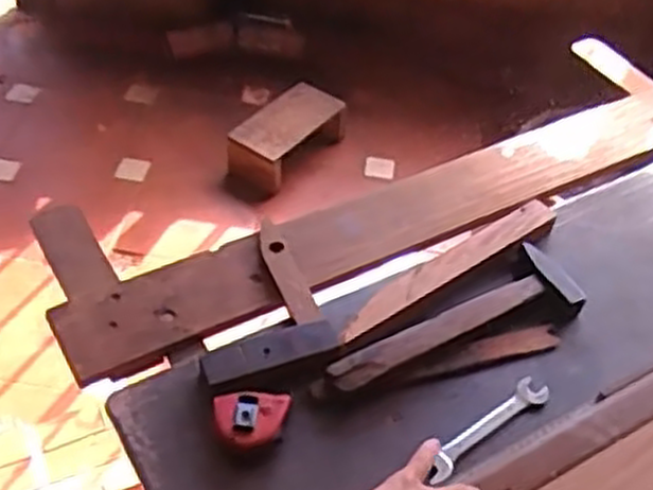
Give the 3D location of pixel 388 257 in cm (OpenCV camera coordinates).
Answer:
(6.8, 1.3, 92.1)

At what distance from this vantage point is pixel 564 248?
93.1 centimetres

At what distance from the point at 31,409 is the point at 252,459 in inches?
40.38

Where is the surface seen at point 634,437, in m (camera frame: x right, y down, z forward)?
(0.266, 0.166, 0.717)

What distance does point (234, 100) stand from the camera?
2.220 meters

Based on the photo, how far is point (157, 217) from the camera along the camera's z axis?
194.2cm

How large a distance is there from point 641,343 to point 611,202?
20.7 centimetres

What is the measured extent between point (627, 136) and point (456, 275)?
1.239ft

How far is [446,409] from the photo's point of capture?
30.83 inches

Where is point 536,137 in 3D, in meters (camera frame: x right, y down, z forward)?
(0.269, -0.137, 1.064)

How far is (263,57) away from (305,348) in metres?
1.601

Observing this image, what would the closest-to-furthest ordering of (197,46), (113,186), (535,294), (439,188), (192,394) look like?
(192,394), (535,294), (439,188), (113,186), (197,46)

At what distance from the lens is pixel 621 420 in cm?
73.0

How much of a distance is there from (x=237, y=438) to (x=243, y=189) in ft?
4.382

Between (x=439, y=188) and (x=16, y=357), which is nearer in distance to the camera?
(x=439, y=188)

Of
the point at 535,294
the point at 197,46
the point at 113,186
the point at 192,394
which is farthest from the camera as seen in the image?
the point at 197,46

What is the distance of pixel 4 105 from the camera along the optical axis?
6.975 feet

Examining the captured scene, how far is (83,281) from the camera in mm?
859

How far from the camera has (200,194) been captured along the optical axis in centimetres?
202.7

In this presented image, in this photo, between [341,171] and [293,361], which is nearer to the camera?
[293,361]

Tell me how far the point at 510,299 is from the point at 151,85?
1551 mm

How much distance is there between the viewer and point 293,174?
205.5 cm

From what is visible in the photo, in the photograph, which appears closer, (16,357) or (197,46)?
(16,357)
